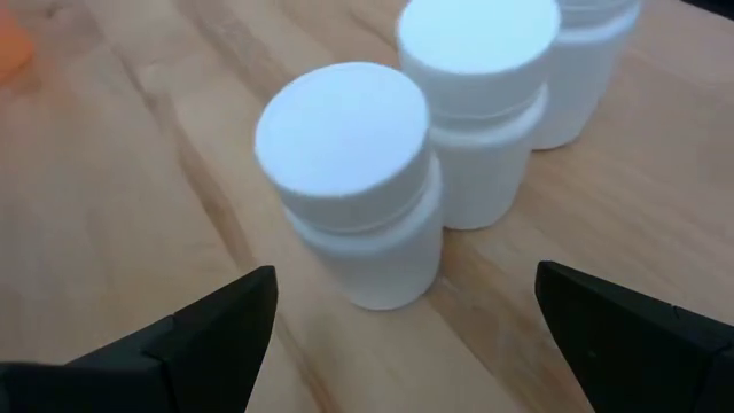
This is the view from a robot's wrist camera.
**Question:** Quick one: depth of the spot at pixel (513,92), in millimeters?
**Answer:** 79 millimeters.

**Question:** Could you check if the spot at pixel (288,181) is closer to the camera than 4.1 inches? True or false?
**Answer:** True.

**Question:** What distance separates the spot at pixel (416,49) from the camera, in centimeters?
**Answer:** 7.8 centimeters.

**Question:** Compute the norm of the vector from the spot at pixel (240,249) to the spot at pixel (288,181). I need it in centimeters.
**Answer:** 8.8 centimeters.

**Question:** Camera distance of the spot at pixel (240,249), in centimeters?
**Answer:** 14.4 centimeters.

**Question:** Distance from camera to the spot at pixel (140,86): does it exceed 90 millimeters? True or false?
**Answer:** True.

